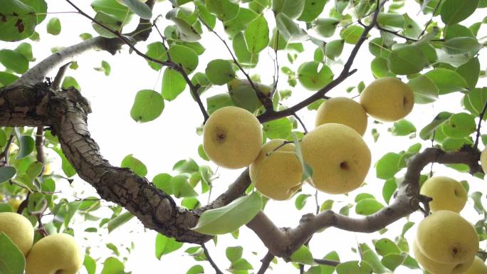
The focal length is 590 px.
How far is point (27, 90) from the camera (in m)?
0.852
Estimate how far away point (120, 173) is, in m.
0.753
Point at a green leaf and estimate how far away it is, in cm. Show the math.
Position in the image: (229, 215)
Opposite edges: (196, 230), (261, 201)
Apparent size = √((261 − 196)² + (230 − 201)²) = 71 px
True size ≈ 7.4 cm
Depth = focal length × true size ÷ apparent size = 590 × 7.4 ÷ 71 = 61.5 cm
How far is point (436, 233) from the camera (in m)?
0.849
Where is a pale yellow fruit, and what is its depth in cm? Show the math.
Position in the image: (336, 158)
Opposite edges: (317, 127), (354, 188)
Apparent size = √((354 − 317)² + (188 − 127)²) = 71 px
True size ≈ 8.4 cm
Depth = focal length × true size ÷ apparent size = 590 × 8.4 ÷ 71 = 69.8 cm
